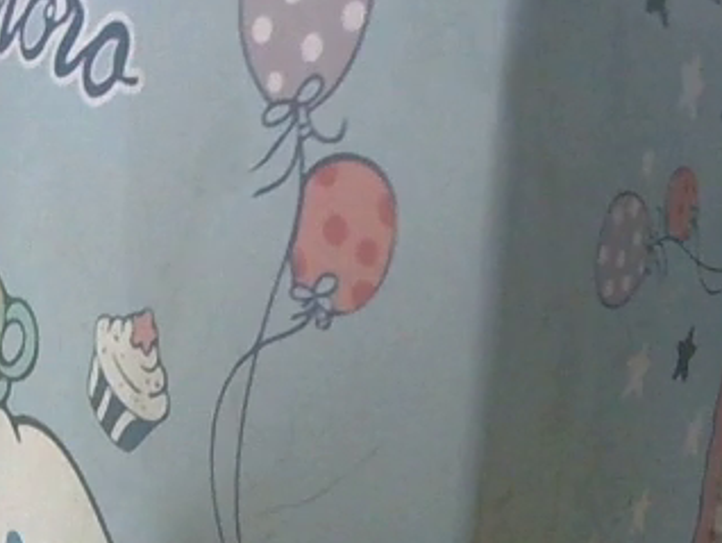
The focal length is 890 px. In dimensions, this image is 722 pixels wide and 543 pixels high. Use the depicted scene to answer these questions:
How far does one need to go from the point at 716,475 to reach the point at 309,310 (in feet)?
0.252

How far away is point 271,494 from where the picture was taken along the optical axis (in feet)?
0.265

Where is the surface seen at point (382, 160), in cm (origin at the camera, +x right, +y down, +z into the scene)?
(0.2, -0.9, 7.1)

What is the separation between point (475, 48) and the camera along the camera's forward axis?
2.59 inches

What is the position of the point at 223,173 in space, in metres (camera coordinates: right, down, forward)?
(-0.013, -0.009, 0.082)

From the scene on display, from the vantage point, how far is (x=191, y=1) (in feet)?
0.273

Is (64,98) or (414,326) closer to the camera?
(414,326)

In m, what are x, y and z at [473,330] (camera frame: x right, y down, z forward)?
(0.008, 0.004, 0.067)

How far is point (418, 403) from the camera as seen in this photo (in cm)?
7.0

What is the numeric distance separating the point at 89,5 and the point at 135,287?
0.030m

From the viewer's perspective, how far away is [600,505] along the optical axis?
0.091m

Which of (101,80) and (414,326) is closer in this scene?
(414,326)

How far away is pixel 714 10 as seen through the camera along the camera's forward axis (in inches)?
3.85

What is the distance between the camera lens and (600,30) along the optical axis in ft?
0.248

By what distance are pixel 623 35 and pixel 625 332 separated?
29 millimetres

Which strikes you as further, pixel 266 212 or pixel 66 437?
pixel 66 437

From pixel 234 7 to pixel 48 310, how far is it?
4.4 cm

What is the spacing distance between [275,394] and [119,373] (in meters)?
0.024

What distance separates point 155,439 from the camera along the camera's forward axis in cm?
9.1

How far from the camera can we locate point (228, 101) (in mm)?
81

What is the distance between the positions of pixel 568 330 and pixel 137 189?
0.147ft
